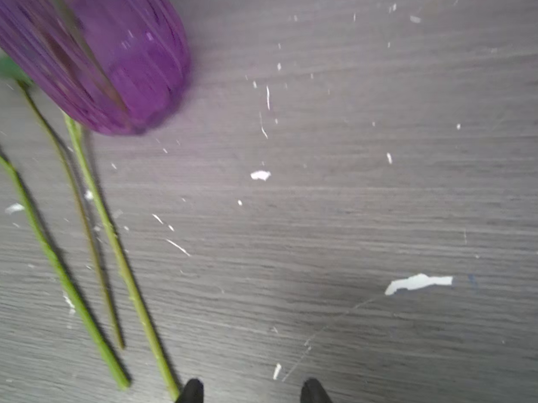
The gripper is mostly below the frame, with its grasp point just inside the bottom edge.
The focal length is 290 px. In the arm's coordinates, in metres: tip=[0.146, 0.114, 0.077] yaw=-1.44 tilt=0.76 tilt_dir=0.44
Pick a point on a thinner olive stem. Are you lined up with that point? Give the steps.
Thinner olive stem: pixel (150, 335)
Spot straight below the gripper: (288, 354)
Error right in the image: about -0.089 m
Error up in the image: about 0.009 m
Image right, in the arm's axes = (cos(yaw), sin(yaw)) = (cos(-1.44), sin(-1.44)) = (0.130, -0.991)
Image up, in the arm's axes = (-sin(yaw), cos(yaw)) = (0.991, 0.130)
Move = error right * image right + error up * image up = -0.089 * (0.130, -0.991) + 0.009 * (0.991, 0.130) = (-0.003, 0.089) m
New position = tip + move = (0.146, 0.114) + (-0.003, 0.089) = (0.143, 0.203) m
Distance to move = sqrt((-0.003)^2 + 0.089^2) = 0.089 m
Lined up (within 0.02 m)? 0.089 >= 0.02, so no
